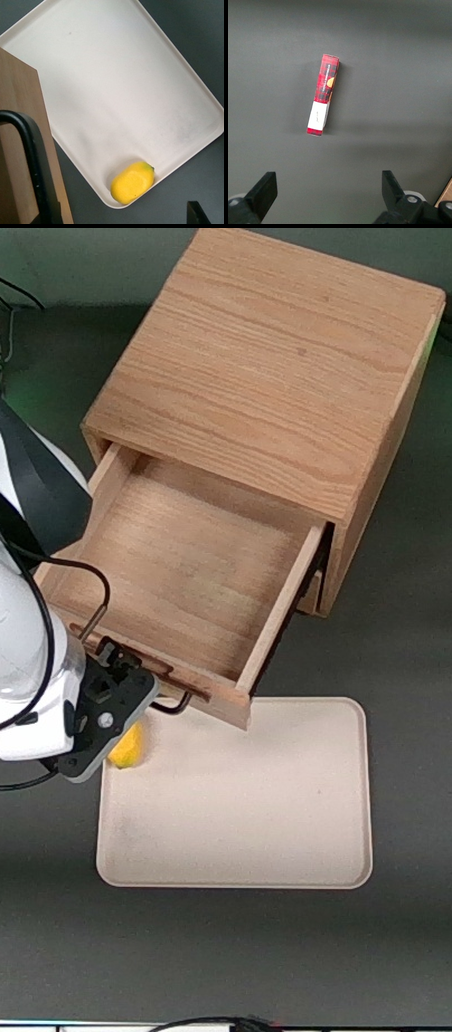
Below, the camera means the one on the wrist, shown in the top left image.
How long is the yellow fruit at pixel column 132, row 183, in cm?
It's about 8.2 centimeters long.

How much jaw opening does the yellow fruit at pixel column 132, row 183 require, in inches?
I'd put it at 1.9 inches.

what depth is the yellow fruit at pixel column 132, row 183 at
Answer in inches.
Its depth is about 13.4 inches.

